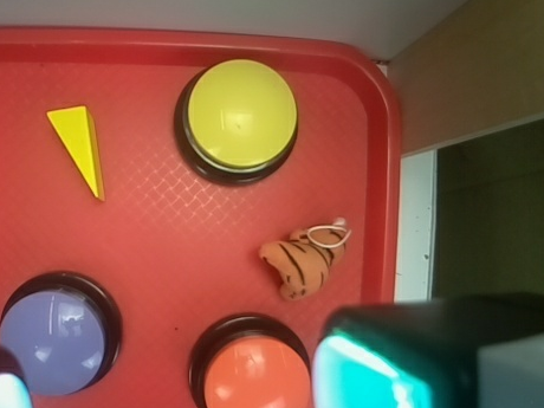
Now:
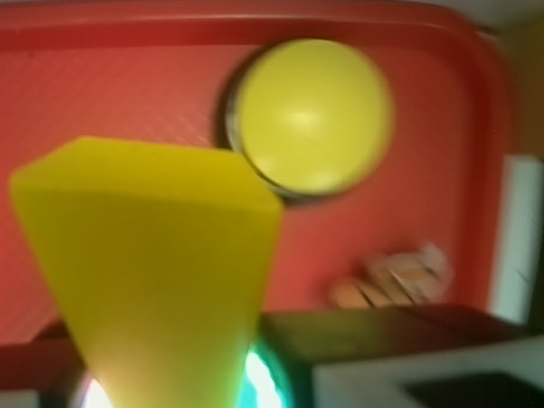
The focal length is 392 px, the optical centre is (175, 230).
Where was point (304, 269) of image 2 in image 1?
[242, 236]
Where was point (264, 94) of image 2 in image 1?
[207, 94]
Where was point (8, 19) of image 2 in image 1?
[28, 37]
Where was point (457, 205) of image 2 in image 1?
[361, 191]
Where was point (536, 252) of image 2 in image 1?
[434, 233]
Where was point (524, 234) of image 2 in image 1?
[422, 218]
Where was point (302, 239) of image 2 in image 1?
[240, 212]
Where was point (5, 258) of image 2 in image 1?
[4, 217]
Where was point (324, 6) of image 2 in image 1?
[254, 41]
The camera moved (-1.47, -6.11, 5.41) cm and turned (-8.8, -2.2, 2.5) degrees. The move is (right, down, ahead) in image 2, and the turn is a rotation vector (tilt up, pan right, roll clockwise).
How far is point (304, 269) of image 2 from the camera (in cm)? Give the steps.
Match in image 1: (242, 236)
Lens distortion: small
Corrected for the turn = (242, 236) rotated by (8.8, 2.2, -2.5) degrees = (257, 172)
Disparity in y = 172 - 269 = -97 px
Pixels from centre = 172 - 230 = -58 px
Depth = (focal length * move down - pixels from centre * move ahead) / disparity = (392 * (-6.11) - (-58) * 5.41) / (-97) = (-2395.12 - (-313.78)) / (-97) = -2081.34 / (-97) = 21.5 cm
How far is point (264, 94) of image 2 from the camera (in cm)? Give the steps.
Match in image 1: (207, 94)
Lens distortion: small
Corrected for the turn = (207, 94) rotated by (8.8, 2.2, -2.5) degrees = (217, 20)
Disparity in y = 20 - 94 = -74 px
Pixels from centre = 20 - 230 = -210 px
Depth = (focal length * move down - pixels from centre * move ahead) / disparity = (392 * (-6.11) - (-210) * 5.41) / (-74) = (-2395.12 - (-1136.1)) / (-74) = -1259.02 / (-74) = 17.0 cm
